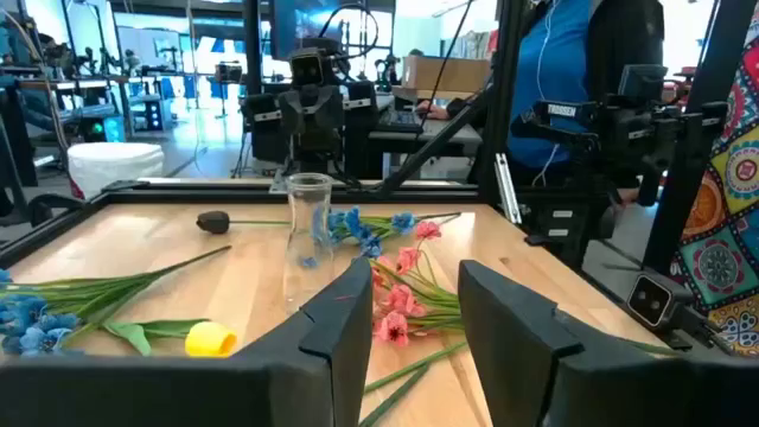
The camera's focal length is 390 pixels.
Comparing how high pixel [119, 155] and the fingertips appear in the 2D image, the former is higher.
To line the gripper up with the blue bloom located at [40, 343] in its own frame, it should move 271 mm to the left and 133 mm down.
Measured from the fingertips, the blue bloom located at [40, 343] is 334 mm away.
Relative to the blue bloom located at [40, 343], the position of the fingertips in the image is higher.
